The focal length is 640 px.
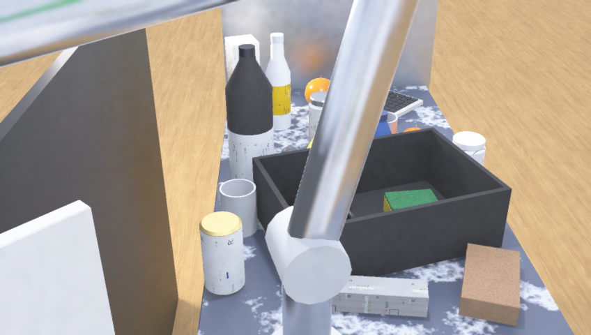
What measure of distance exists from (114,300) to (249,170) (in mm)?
404

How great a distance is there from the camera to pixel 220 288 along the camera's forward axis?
3.305ft

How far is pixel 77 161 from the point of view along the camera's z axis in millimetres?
1087

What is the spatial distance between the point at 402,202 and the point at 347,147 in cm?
50.8

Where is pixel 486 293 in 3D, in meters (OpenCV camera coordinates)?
(0.289, 0.191, 0.964)

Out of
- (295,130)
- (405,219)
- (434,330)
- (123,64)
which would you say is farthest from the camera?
(295,130)

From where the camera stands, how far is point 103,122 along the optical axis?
1263 mm

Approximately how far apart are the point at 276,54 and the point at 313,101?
15.3 centimetres

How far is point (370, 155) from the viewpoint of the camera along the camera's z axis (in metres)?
1.253

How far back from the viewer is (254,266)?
3.560 feet

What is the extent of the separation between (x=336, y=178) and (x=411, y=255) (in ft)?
1.309

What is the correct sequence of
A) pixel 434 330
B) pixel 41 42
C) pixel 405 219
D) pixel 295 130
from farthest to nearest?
pixel 295 130, pixel 405 219, pixel 434 330, pixel 41 42

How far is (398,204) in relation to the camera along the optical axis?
1.173 metres

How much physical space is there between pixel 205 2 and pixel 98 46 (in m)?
0.720

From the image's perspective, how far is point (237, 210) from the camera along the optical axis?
3.705ft

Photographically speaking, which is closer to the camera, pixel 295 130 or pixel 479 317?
pixel 479 317

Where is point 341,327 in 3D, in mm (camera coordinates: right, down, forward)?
(68, 240, 953)

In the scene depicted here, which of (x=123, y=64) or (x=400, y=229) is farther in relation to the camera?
(x=123, y=64)

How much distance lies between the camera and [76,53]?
1.099 m

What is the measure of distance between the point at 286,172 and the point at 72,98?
1.323ft

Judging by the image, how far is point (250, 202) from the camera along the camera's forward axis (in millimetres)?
1133

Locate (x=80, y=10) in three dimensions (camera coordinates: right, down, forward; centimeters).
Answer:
(-19.0, -13.8, 56.1)
